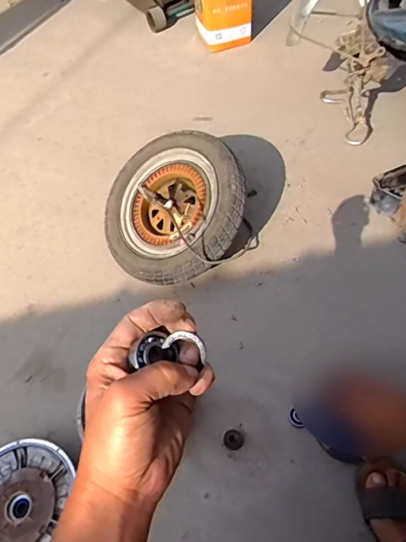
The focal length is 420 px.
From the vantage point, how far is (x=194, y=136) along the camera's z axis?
0.92 meters

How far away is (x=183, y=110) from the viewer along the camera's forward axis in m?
1.29

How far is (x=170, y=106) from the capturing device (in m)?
1.31

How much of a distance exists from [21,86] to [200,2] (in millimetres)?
643

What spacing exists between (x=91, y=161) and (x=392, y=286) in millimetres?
865

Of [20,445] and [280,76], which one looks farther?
[280,76]

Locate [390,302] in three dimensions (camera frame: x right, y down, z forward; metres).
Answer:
(0.381, 0.064, 0.853)

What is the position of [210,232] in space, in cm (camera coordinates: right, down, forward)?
(1.5, -7.7, 84.8)

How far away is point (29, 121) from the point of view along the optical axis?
4.277 feet

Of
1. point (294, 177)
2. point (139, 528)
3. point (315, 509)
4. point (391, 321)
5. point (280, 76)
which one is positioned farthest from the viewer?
point (280, 76)

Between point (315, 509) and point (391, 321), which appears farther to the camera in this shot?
point (391, 321)

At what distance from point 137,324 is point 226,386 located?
0.51 meters

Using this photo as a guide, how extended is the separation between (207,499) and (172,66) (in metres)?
1.26

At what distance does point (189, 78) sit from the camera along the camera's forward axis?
135.8cm

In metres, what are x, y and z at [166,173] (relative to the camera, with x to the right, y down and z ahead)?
(-0.084, -0.222, 0.958)

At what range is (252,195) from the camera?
1.07 meters

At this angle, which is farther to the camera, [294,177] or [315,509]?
[294,177]

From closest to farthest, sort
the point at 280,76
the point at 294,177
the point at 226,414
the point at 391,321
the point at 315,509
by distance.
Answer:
1. the point at 315,509
2. the point at 226,414
3. the point at 391,321
4. the point at 294,177
5. the point at 280,76

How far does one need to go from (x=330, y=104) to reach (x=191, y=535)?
1042 millimetres

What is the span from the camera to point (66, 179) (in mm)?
1177

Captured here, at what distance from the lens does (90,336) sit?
2.917ft

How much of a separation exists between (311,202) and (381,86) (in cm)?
38.9

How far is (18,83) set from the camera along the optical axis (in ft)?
4.64
